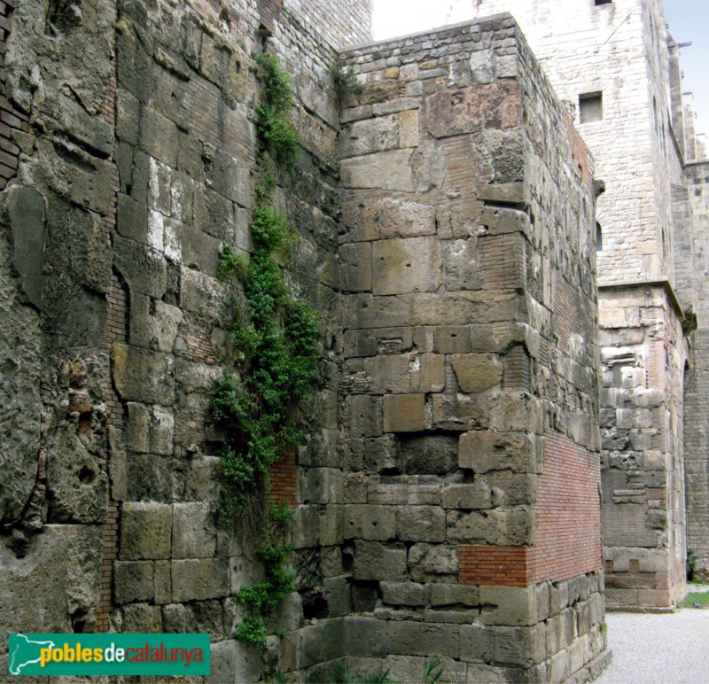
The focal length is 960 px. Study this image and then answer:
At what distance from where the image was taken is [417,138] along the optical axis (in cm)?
885

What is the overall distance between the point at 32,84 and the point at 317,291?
4338mm

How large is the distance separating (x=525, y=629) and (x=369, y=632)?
4.45 ft

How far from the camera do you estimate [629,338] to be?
55.4 ft

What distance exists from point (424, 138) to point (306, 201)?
131 cm

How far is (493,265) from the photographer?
8391mm

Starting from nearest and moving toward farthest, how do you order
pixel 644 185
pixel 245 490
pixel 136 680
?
pixel 136 680 < pixel 245 490 < pixel 644 185

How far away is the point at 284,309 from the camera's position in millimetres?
7883

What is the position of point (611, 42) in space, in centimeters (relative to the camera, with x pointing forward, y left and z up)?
(1925, -514, 600)

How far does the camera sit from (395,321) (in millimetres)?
8625

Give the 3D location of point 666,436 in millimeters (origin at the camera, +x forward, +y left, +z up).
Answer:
(16531, -5364, -1625)

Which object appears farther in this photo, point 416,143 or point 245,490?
point 416,143

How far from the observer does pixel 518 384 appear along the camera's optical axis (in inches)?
321

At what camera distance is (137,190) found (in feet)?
20.4

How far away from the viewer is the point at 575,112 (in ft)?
62.7

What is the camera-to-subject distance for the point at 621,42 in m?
19.2

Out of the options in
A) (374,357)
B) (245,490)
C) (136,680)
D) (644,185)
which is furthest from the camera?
(644,185)

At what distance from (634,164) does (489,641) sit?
42.8 feet

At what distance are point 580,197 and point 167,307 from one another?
6.23m

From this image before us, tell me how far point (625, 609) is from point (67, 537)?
13430mm

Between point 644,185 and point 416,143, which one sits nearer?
point 416,143

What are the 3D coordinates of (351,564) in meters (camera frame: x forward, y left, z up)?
(8.42, 0.03, -1.96)

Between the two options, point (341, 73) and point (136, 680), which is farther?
point (341, 73)
